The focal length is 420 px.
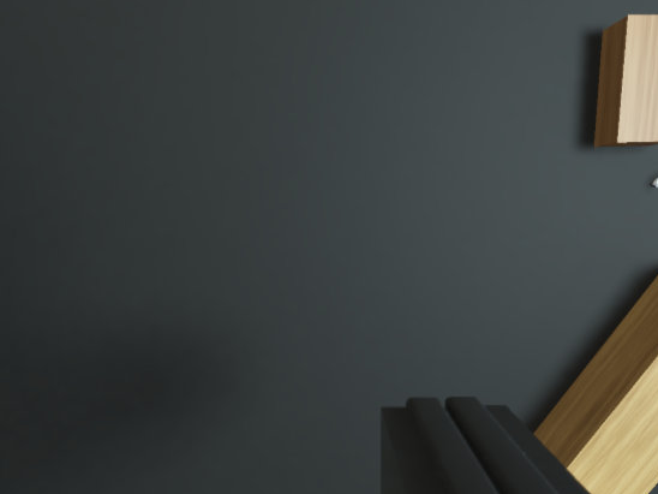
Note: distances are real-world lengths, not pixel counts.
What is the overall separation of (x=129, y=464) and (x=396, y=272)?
149 mm

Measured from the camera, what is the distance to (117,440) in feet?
0.616

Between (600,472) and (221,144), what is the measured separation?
0.666 feet

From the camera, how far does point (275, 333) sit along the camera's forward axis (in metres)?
0.184

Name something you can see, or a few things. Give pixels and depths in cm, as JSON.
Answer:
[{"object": "block", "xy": [642, 81], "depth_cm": 16.1}]

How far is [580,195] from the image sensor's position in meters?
0.180

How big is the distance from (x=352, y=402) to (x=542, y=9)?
7.07 inches

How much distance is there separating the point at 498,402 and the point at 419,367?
41 mm

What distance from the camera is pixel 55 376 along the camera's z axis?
0.604ft

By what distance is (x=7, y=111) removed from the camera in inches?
6.79

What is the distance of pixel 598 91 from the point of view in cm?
17.5

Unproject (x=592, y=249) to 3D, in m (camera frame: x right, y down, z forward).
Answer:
(0.114, 0.001, 0.182)

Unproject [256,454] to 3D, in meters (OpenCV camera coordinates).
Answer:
(-0.033, 0.095, 0.190)

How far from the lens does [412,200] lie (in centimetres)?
17.9

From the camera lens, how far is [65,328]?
0.182 m
